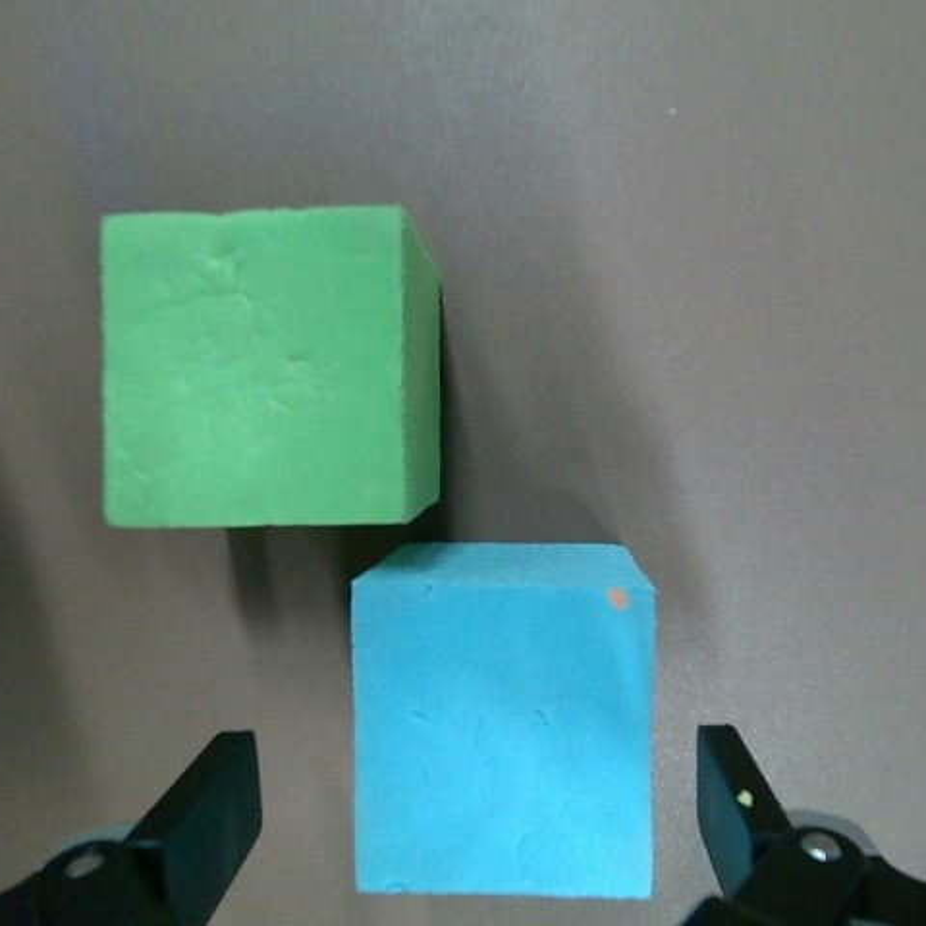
Query: Approaching the blue block @ (504, 718) to sweep it over to the green block @ (269, 365): come at it from the left or right, in camera terms?
a) right
b) left
Result: a
Query: If a gripper meant to grasp the leftmost of the blue block @ (504, 718) or the green block @ (269, 365) in the image slipped onto the other one, which did it end up grasping?
a) the blue block
b) the green block
Result: a
Query: Suppose the image is rotated 180 degrees. Which of the blue block @ (504, 718) or the green block @ (269, 365) would end up nearer the bottom edge?
a) the blue block
b) the green block
Result: b
